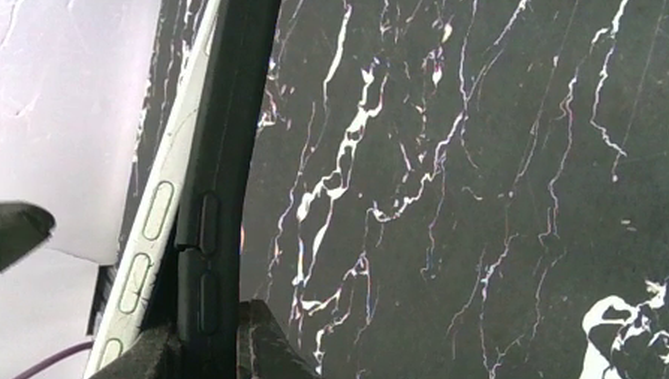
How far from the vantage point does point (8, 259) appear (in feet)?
0.63

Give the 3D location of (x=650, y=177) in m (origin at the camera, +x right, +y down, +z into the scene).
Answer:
(0.114, -0.004, 0.254)

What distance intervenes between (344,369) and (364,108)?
0.15m

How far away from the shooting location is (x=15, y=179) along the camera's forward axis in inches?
26.55

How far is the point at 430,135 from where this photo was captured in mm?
346

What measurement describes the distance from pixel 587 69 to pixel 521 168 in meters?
0.05

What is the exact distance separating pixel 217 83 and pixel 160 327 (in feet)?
0.15

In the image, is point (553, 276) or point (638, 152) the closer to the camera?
point (638, 152)

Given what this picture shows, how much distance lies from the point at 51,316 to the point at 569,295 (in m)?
0.65

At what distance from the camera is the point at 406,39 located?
0.37m

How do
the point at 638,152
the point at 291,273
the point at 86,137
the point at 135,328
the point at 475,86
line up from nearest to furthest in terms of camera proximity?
the point at 135,328
the point at 638,152
the point at 475,86
the point at 291,273
the point at 86,137

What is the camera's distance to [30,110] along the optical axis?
0.67 m

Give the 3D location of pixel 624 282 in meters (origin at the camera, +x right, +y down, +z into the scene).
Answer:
(0.107, 0.035, 0.256)

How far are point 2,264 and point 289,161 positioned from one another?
0.27 m

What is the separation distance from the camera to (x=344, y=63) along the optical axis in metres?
0.41

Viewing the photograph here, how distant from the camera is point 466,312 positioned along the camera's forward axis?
1.027ft

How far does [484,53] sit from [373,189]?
3.80 inches

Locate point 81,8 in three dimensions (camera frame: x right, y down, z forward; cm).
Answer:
(-26.9, -19.3, 67.4)

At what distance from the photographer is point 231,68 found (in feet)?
0.40

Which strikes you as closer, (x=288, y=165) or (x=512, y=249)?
(x=512, y=249)

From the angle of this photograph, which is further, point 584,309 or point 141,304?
point 584,309

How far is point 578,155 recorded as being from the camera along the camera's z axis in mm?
279

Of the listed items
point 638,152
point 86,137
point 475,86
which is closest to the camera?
point 638,152
